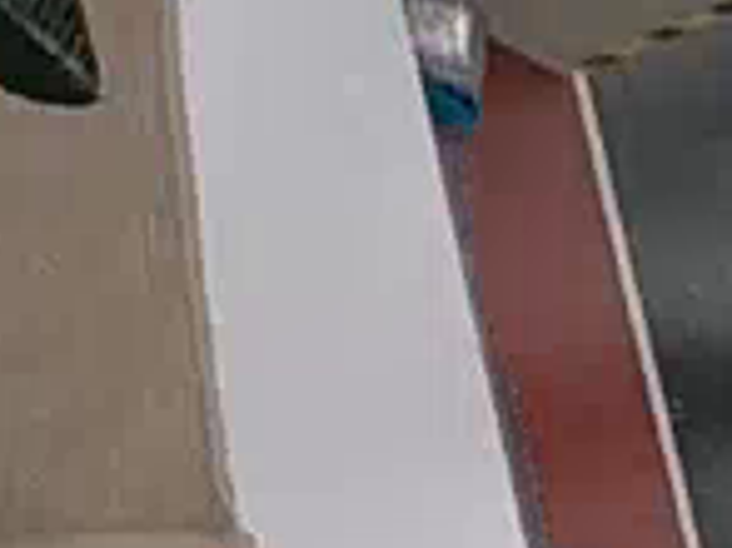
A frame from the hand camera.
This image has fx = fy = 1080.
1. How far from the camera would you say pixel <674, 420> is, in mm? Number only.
3184
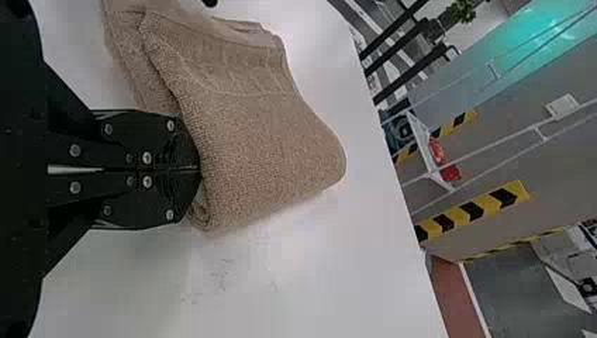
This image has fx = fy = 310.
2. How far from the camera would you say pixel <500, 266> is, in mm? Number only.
3456
